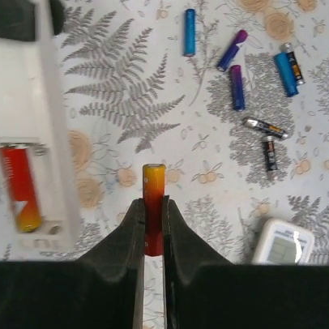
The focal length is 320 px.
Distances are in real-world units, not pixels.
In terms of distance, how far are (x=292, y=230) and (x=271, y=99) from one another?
127mm

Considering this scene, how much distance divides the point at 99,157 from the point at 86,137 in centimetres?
2.2

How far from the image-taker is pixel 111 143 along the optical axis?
29.8 centimetres

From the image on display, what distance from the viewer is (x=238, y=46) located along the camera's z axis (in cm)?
30.3

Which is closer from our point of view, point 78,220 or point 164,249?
point 164,249

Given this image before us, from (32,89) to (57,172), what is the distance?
0.122 ft

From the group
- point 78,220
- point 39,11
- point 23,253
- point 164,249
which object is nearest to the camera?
point 164,249

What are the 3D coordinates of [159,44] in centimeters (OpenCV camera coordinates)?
(-0.5, -11.5, 30.5)

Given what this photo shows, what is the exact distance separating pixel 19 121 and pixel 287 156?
0.26 metres

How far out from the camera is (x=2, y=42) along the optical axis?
4.57 inches

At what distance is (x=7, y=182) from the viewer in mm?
142

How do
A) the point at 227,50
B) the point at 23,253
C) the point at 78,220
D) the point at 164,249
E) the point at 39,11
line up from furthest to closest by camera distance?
the point at 227,50 → the point at 23,253 → the point at 78,220 → the point at 39,11 → the point at 164,249

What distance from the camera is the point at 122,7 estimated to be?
30.2cm

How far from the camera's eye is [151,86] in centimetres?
30.3

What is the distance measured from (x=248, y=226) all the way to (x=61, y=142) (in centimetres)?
22.1

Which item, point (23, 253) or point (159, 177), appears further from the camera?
point (23, 253)

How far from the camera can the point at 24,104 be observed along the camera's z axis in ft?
0.41

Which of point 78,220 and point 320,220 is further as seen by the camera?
point 320,220

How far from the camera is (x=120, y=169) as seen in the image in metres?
0.30

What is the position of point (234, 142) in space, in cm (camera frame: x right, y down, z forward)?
(6.8, -2.2, 31.0)

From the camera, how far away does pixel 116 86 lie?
0.30 metres

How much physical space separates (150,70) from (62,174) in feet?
0.61

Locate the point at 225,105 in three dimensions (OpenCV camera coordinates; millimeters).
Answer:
(59, -57, 310)
